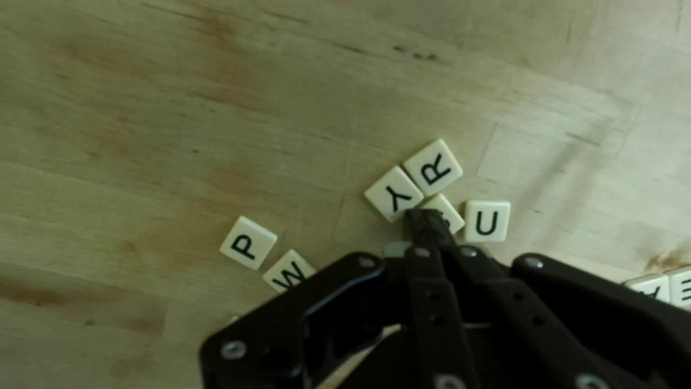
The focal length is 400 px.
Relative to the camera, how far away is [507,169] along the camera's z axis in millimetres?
170

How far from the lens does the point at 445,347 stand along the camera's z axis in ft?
0.255

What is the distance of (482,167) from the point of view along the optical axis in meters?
0.169

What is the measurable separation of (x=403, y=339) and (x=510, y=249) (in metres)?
0.112

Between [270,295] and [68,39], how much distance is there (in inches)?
5.08

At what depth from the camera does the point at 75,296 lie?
0.586ft

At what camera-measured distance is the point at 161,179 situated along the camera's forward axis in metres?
0.164

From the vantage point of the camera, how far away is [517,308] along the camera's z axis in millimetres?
93

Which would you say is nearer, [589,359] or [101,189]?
[589,359]

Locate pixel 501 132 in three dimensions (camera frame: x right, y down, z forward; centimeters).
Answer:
(6.3, -2.7, 16.5)

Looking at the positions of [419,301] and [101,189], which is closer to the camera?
[419,301]

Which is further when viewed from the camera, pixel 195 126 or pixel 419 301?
pixel 195 126

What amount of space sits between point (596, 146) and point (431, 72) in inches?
3.10

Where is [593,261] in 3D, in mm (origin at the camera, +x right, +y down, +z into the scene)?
(115, 31, 186)

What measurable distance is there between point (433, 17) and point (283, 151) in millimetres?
78

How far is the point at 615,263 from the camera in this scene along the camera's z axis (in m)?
0.187

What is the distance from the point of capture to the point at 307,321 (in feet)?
0.312

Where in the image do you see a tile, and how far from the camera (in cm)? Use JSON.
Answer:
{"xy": [445, 210], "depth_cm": 17.3}
